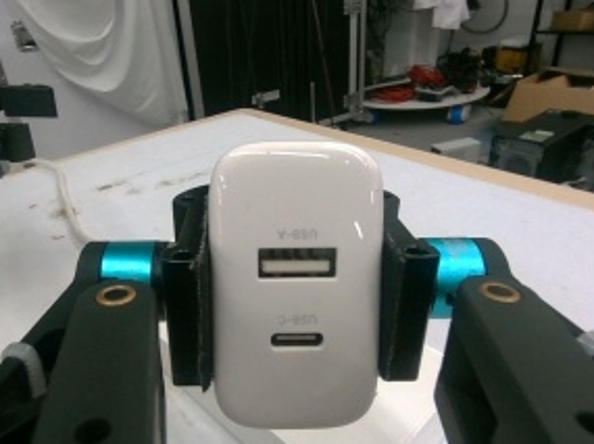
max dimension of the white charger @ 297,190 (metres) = 0.06
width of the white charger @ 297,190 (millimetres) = 34
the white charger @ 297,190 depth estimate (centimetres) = 9
